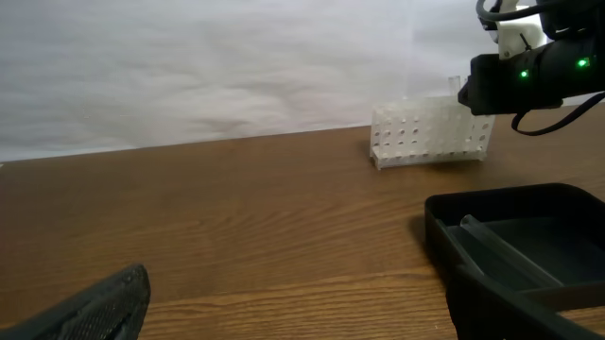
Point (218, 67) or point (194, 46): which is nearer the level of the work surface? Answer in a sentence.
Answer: Point (218, 67) is lower.
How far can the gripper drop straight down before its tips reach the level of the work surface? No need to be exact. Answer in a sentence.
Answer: The drop is 7 inches.
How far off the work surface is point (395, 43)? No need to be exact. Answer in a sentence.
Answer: It's 6 inches up.
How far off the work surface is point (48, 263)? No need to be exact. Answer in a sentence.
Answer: Its height is 0 inches.
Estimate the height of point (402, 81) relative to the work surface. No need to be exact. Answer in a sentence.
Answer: Its height is 3 inches.
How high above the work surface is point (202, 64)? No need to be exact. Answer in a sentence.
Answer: Its height is 6 inches.
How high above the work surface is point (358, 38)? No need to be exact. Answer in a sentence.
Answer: It's 7 inches up.
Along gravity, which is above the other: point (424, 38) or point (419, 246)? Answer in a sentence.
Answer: It's point (424, 38).
